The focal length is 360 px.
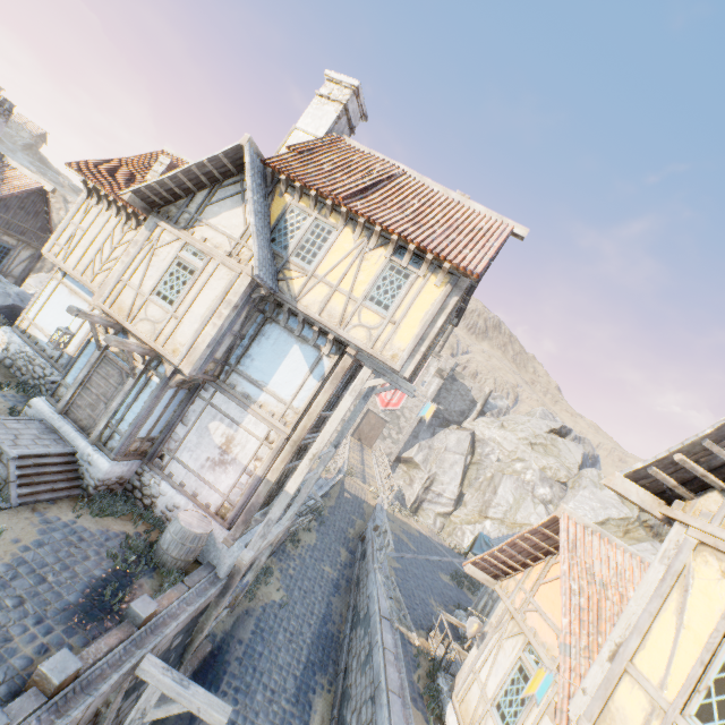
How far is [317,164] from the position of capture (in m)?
10.8

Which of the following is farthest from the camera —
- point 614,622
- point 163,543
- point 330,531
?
point 330,531

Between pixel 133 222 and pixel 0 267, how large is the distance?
12.3 metres

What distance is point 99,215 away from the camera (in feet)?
41.0

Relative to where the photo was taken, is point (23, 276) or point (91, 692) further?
point (23, 276)

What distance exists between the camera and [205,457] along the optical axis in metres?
10.1

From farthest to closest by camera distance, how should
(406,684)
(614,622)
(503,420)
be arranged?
(503,420)
(406,684)
(614,622)

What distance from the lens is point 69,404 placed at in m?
10.0

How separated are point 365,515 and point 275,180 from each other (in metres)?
19.3

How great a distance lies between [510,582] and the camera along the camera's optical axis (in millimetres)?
10078

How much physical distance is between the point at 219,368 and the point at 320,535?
38.8 feet

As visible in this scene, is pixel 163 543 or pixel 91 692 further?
pixel 163 543

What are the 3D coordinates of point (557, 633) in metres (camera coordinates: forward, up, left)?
(7.81, -5.85, -4.21)

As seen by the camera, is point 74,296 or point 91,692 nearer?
point 91,692

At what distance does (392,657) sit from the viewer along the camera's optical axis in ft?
33.9

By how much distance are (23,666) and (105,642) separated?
42.3 inches

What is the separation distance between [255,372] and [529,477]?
3703 cm

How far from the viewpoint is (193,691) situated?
632 cm

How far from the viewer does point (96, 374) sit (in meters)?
10.0

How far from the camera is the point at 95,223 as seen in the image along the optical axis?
12.5m

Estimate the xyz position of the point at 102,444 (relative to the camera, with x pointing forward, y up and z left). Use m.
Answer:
(9.59, -2.17, 6.88)

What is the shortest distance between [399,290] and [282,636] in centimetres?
1201

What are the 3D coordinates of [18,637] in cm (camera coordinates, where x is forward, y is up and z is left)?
(566, -429, 536)
